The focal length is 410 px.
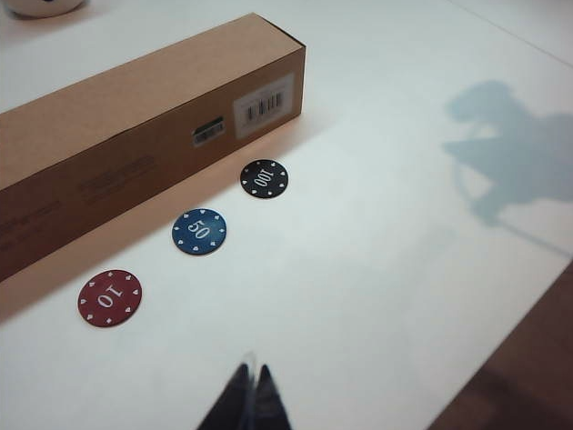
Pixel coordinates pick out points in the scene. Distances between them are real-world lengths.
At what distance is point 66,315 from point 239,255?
11.4 cm

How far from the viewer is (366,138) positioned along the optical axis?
364 mm

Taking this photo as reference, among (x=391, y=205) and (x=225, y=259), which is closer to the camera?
(x=225, y=259)

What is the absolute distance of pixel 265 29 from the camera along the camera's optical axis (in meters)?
0.34

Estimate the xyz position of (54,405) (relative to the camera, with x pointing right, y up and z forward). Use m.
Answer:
(-0.129, -0.107, 0.232)

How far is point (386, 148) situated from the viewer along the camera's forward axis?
358mm

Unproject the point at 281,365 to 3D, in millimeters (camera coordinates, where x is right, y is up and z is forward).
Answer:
(-3, -91, 250)

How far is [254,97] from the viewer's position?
32.3 centimetres

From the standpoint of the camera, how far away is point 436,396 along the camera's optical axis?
0.24 metres

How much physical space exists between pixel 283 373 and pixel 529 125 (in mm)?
318

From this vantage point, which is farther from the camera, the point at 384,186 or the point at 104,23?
the point at 104,23

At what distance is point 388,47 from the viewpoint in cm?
44.4

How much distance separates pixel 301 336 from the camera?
0.26m

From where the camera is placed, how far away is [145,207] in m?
0.31

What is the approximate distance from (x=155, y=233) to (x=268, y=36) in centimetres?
17.7

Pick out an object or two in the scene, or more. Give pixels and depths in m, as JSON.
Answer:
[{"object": "long brown rectangular box", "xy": [131, 125], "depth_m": 0.267}, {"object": "black chip", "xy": [266, 177], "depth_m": 0.332}, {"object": "red chip", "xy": [109, 298], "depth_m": 0.268}, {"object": "blue chip", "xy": [200, 230], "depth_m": 0.300}]

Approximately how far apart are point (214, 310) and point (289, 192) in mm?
110

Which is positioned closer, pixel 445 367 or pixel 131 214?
pixel 445 367
